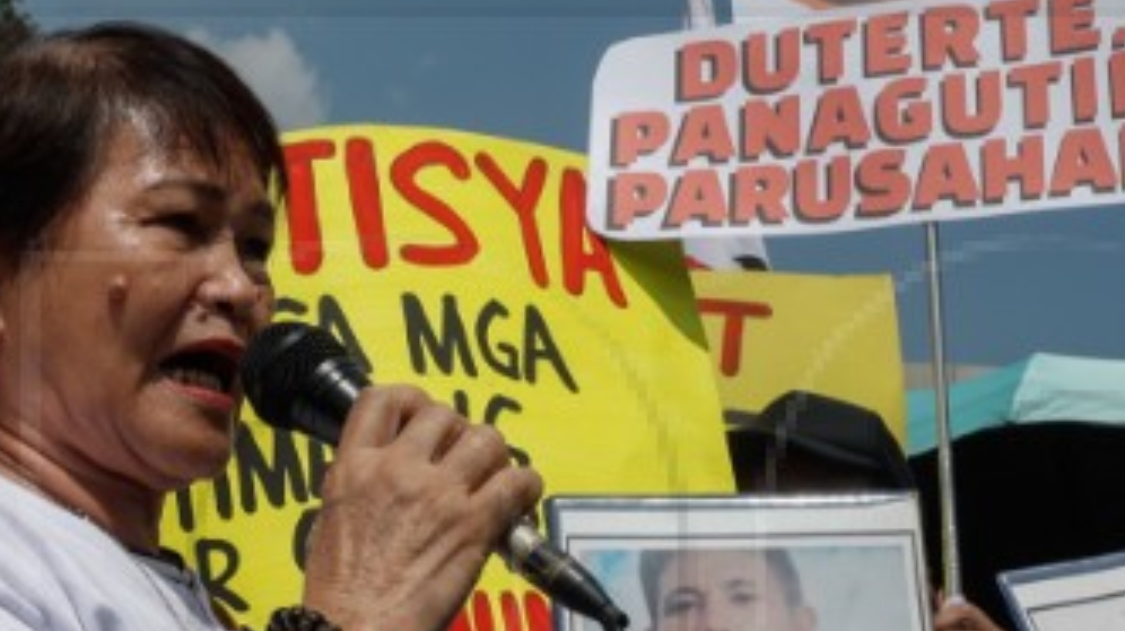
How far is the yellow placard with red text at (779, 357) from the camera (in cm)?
360.5
